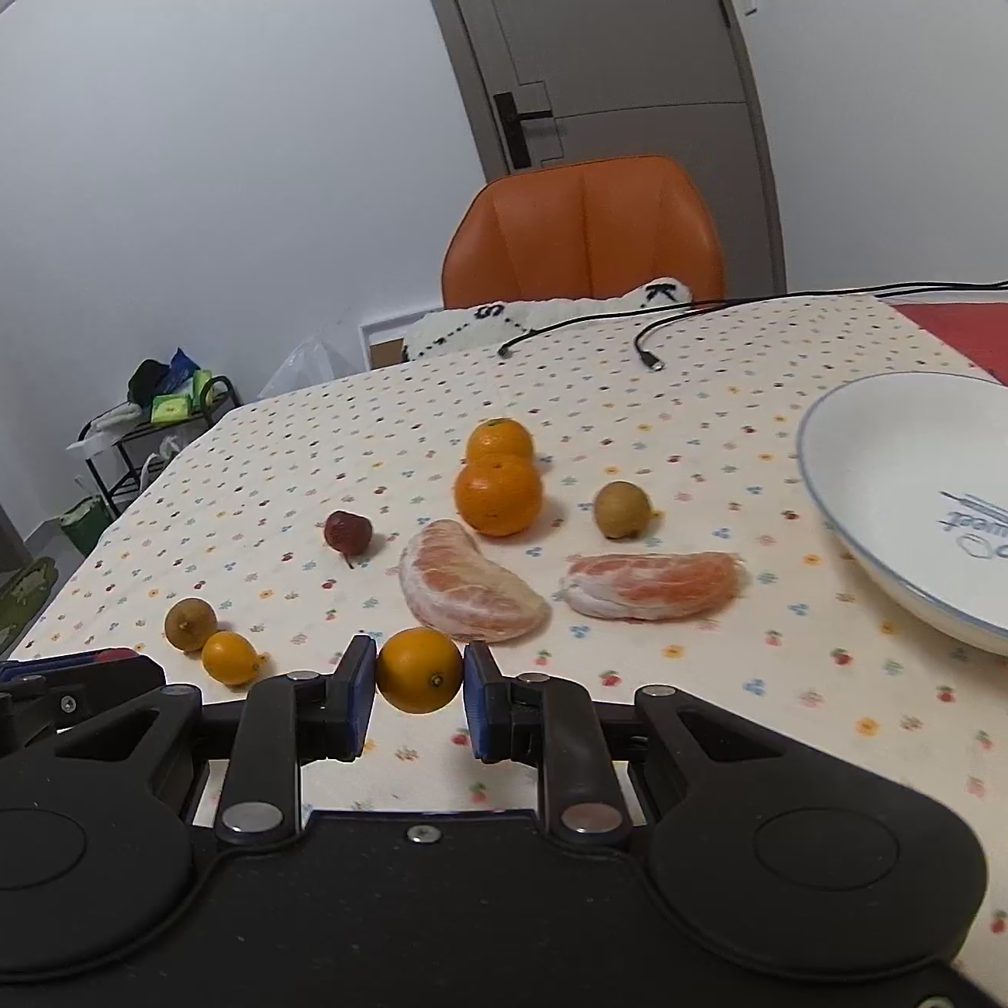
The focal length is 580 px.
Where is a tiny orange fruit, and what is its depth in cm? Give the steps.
Pixel: (417, 663)
Edge pixels: (419, 627), (419, 713)
Span in pixels = 713 − 627 = 86 px
Real span ≈ 2.0 cm
Distance = focal length × real span ÷ span in pixels = 580 × 2.0 ÷ 86 = 13.5 cm
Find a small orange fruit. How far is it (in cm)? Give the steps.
Pixel: (495, 488)
Edge pixels: (453, 495), (542, 495)
Span in pixels = 542 − 453 = 89 px
Real span ≈ 4.3 cm
Distance = focal length × real span ÷ span in pixels = 580 × 4.3 ÷ 89 = 28.0 cm
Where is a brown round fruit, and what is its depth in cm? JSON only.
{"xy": [189, 621], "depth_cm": 26.7}
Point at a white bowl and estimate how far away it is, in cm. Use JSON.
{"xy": [913, 464], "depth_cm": 21.9}
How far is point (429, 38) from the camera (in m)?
1.260
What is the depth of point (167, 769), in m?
0.068
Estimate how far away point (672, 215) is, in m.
0.736
